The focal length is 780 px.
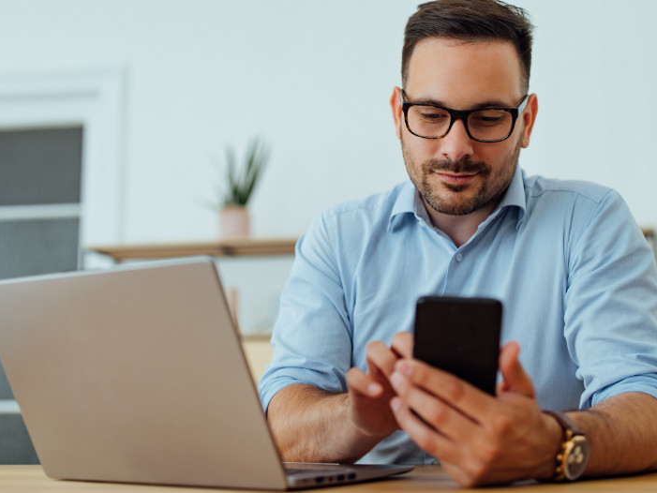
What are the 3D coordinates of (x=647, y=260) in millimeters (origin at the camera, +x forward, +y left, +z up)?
(1211, -490, -21)

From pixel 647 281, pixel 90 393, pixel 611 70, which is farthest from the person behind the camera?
pixel 611 70

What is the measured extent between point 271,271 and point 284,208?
27 cm

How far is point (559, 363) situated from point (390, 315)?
11.3 inches

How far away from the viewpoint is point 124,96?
341 centimetres

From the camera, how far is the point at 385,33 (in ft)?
10.8

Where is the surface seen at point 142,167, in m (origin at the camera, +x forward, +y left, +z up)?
(3.35, 0.80, 0.34)

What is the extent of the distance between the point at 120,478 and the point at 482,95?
79 cm

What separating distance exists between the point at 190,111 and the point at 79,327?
106 inches

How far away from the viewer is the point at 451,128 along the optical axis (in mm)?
1244

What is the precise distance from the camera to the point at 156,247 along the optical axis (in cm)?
303

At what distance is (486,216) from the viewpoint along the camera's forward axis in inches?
54.6

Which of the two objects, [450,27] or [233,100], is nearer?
[450,27]

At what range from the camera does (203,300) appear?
27.2 inches

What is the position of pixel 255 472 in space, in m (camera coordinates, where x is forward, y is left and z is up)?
(0.73, 0.07, -0.21)

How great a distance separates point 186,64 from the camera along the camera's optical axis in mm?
3413

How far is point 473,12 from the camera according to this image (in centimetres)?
130

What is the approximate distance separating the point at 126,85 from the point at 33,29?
54 cm

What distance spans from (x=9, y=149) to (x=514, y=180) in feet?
9.19

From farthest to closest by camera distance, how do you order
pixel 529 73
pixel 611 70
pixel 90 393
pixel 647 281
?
pixel 611 70 → pixel 529 73 → pixel 647 281 → pixel 90 393

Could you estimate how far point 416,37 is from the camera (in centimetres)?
136

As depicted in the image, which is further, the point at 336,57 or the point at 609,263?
the point at 336,57
